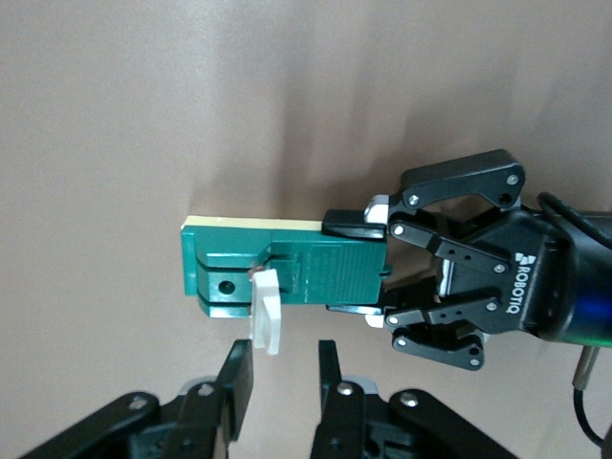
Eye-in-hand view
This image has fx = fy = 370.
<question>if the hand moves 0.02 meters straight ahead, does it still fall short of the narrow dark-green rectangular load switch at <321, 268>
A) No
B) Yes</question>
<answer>B)</answer>
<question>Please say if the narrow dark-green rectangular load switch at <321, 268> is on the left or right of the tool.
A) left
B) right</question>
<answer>B)</answer>
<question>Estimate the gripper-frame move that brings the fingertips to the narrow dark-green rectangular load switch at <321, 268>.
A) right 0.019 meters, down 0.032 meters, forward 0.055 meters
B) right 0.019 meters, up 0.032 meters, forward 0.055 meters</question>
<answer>B)</answer>
